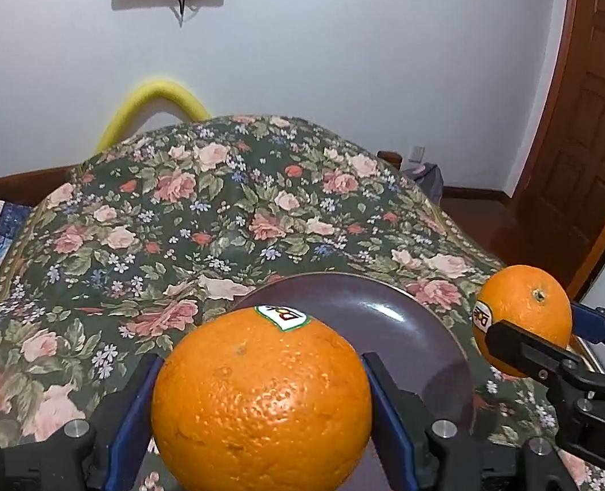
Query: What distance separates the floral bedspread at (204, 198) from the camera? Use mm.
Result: 463
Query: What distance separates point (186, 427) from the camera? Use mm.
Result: 72
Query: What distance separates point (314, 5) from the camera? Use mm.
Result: 1143
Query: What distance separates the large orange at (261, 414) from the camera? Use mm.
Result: 70
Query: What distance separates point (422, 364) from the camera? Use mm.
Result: 245
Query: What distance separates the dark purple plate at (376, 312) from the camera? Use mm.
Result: 277
